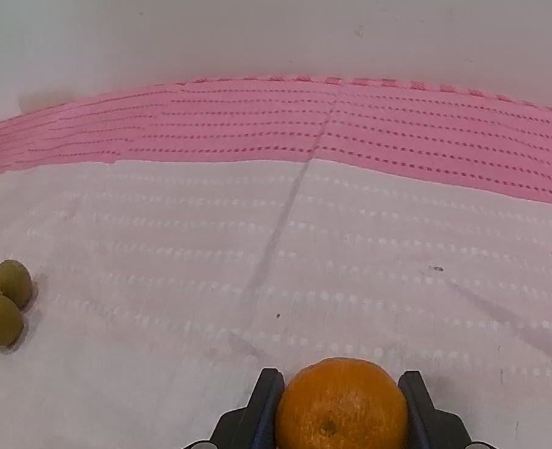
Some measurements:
Prompt: Estimate the camera's range to the counter @ (399,248). Answer in centimeters. Reply in plain English.
Response: The counter @ (399,248) sits 16.1 centimetres from the camera.

Prompt: Farther one, the spot at pixel (251,301) or the spot at pixel (398,193)? Reply in plain English.
Response: Comparing the spot at pixel (398,193) and the spot at pixel (251,301), the more distant object is the spot at pixel (398,193).

Prompt: The spot at pixel (147,364): less than 6 centimetres from camera?
Response: No.

Prompt: Less than 10 centimetres between the lens and the spot at pixel (303,166)?
Response: No.

